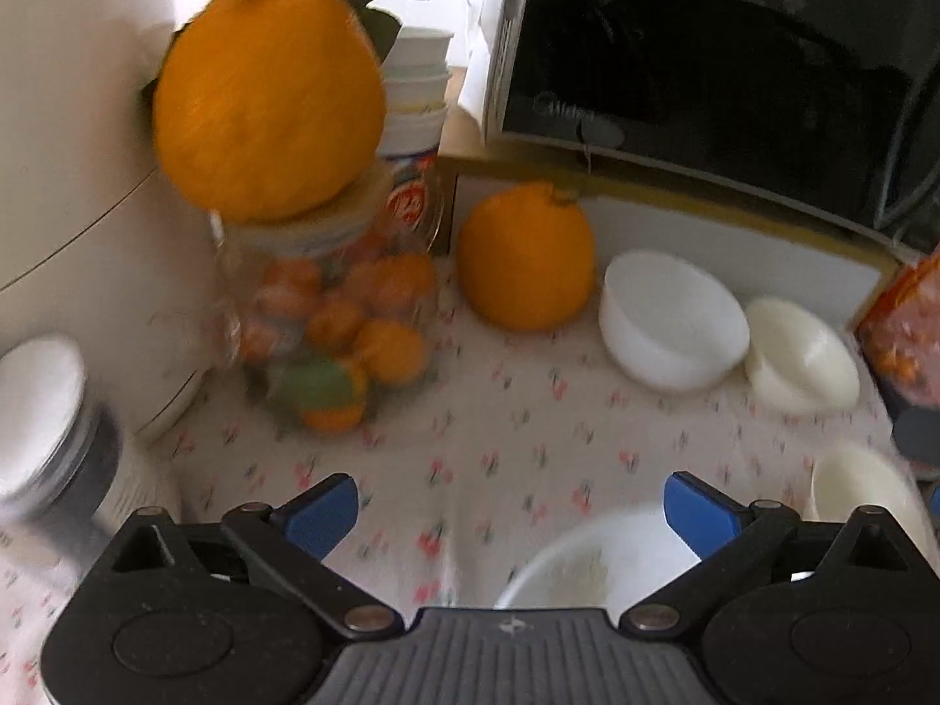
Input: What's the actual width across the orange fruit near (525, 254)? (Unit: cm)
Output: About 9.2 centimeters.
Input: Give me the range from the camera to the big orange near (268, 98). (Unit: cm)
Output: That's 12.1 centimeters.
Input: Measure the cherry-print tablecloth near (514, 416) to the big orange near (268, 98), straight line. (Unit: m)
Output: Around 0.215 meters, point to point.
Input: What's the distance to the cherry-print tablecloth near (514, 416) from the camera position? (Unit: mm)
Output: Roughly 285 millimeters.
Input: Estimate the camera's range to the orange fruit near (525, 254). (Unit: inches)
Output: It's 11.2 inches away.
